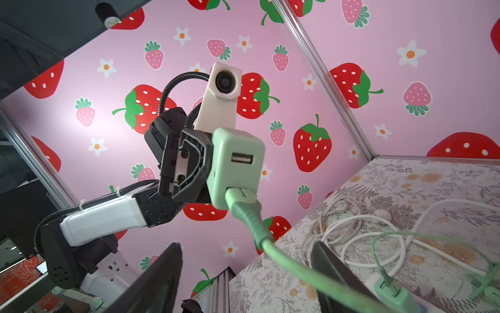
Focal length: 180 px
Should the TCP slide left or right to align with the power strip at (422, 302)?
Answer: right
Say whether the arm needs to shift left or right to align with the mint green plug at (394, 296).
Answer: right
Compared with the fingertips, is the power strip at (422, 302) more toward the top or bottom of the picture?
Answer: bottom
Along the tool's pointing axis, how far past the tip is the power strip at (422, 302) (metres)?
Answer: 0.079
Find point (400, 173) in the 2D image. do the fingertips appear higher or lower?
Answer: lower
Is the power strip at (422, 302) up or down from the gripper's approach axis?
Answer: down
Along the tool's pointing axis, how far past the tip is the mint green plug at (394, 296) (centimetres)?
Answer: 7.4
